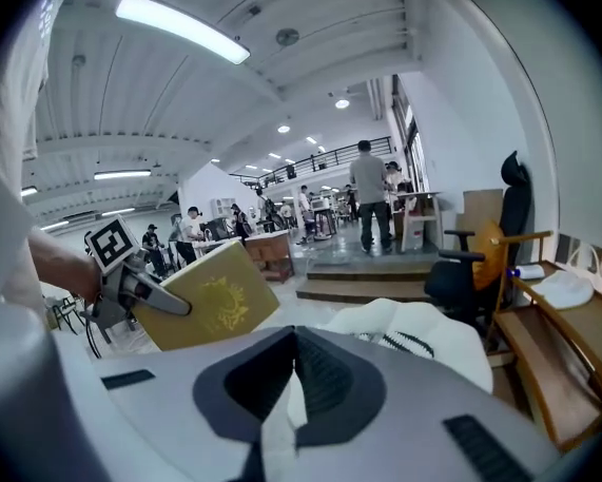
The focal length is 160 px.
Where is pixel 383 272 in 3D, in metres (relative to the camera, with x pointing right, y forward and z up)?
(0.938, 1.675, -0.355)

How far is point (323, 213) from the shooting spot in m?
4.052

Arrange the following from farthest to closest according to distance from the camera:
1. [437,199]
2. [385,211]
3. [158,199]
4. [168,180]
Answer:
[158,199] > [168,180] > [385,211] > [437,199]

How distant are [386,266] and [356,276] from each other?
0.399 metres

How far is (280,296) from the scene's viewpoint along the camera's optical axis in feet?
6.496

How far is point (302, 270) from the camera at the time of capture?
2.591m

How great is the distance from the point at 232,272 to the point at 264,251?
2.151 m

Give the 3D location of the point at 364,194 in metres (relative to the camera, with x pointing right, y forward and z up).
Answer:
(0.843, 2.011, 0.624)

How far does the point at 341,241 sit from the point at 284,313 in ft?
6.952

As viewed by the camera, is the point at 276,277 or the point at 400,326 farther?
the point at 276,277

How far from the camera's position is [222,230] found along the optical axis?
3831mm

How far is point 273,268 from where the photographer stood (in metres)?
2.697

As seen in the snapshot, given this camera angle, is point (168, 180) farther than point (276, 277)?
Yes

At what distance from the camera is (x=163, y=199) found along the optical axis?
450.9 centimetres

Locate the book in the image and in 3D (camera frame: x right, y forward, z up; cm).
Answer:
[209, 295], at (-15.6, 24.0, -9.2)

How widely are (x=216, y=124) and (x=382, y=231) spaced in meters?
3.240

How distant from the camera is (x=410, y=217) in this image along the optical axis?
1.764 m

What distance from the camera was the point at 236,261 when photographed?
278 mm
